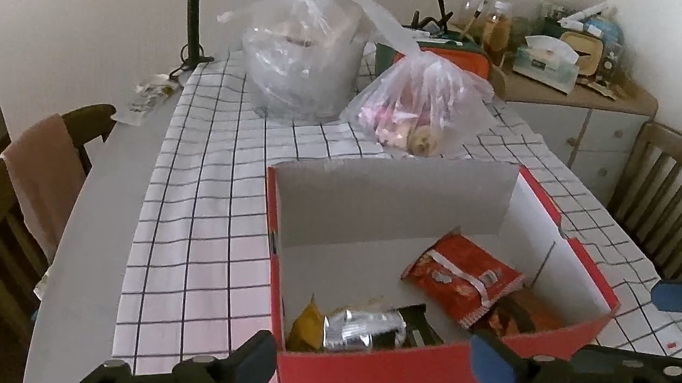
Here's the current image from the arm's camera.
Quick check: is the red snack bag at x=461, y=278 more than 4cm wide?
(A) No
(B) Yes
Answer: (B) Yes
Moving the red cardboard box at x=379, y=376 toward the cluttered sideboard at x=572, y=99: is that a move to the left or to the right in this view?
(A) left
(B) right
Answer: (B) right
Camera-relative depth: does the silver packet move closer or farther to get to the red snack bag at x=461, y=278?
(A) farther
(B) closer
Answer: (A) farther
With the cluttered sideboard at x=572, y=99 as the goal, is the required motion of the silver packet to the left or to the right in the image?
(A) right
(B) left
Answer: (A) right
